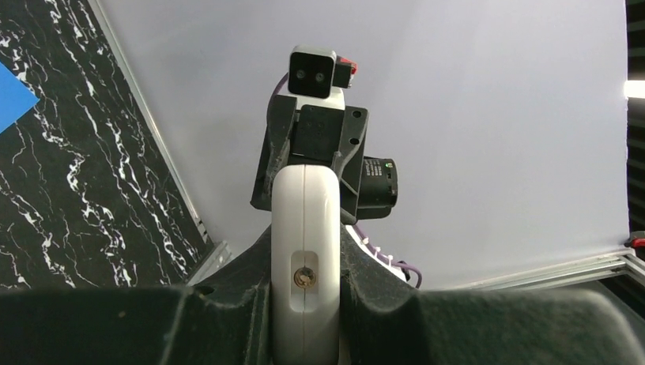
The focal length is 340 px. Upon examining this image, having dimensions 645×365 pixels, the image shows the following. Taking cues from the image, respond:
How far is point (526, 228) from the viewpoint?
31.36 inches

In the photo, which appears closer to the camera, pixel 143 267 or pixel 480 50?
pixel 143 267

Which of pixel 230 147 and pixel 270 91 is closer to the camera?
pixel 270 91

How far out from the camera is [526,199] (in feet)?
2.536

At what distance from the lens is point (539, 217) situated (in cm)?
78.5

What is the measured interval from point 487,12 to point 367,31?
228 millimetres

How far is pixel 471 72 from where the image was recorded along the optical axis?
2.285ft

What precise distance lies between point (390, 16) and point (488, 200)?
0.453m

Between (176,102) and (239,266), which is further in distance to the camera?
(176,102)

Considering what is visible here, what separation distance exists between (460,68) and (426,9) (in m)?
0.135

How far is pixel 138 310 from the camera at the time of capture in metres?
0.033

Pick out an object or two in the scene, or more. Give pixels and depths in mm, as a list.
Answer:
- remote (305, 253): 81 mm

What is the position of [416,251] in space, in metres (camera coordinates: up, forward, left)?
(-0.170, 0.841, -0.229)

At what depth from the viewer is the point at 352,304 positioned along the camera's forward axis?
7.5cm

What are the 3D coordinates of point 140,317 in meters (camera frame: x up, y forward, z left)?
(-0.014, 0.033, 0.018)

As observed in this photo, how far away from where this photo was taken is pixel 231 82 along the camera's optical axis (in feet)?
2.493

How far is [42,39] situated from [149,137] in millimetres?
248

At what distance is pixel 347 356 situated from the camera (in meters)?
0.084
